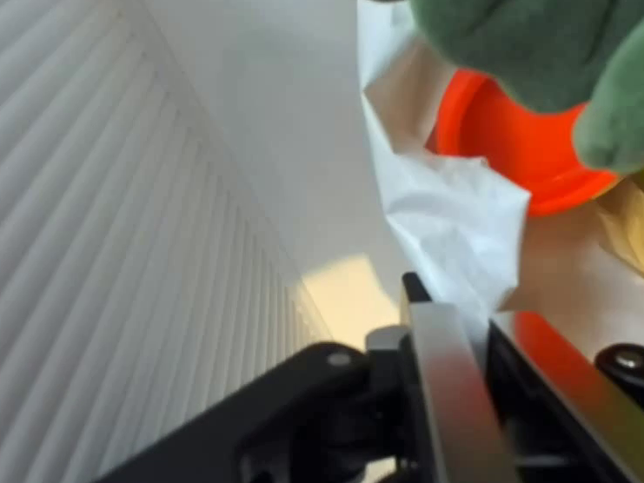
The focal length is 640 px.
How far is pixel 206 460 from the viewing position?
0.089m

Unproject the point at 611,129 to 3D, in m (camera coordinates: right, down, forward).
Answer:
(0.041, -0.016, 0.089)

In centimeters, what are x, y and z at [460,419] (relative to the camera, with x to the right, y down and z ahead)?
(2.0, 2.6, 9.3)

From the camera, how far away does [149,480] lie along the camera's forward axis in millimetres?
85

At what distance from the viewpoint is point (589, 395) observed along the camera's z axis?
10.2 centimetres

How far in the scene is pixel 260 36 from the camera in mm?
206

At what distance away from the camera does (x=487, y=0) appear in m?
0.092

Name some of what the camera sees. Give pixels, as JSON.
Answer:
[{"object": "crinkled red-striped white bag", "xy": [446, 216]}]

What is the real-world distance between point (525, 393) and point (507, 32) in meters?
0.065

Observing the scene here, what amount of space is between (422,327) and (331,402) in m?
0.031

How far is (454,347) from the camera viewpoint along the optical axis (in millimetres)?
121

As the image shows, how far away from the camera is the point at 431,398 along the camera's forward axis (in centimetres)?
9.9

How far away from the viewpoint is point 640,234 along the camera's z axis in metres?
0.197
